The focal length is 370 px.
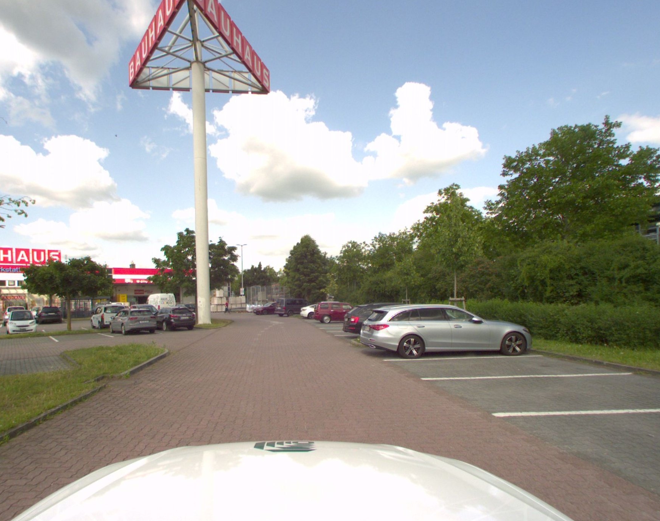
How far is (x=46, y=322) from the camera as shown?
106 feet

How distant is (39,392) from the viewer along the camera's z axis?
5337 millimetres

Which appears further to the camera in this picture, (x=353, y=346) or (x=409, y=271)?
(x=409, y=271)

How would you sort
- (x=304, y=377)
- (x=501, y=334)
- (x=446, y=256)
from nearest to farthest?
(x=304, y=377) < (x=501, y=334) < (x=446, y=256)

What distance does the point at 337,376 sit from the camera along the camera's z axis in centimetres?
752

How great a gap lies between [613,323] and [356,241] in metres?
62.4

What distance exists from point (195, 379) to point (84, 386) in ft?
6.67

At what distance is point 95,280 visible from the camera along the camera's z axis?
808 inches

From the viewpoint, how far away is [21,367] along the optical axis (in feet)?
28.8

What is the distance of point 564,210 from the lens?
91.0 feet

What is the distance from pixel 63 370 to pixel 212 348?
5.23m

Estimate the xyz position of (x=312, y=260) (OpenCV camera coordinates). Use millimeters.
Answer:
(-2595, 94, 47666)

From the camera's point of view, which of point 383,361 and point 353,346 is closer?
point 383,361

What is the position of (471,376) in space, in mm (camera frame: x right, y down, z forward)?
(2797, 2352, 7724)

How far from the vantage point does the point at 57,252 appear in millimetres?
64130

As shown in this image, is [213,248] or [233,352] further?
[213,248]

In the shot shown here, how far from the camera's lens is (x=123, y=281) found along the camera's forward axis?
2513 inches

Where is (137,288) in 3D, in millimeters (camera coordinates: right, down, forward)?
(-41349, 5646, 73520)

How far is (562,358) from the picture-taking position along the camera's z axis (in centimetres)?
1006

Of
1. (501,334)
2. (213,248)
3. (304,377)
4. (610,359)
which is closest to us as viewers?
(304,377)

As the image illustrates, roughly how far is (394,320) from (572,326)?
18.7 feet

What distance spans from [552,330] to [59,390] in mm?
13732

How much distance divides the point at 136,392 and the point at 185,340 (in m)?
9.74
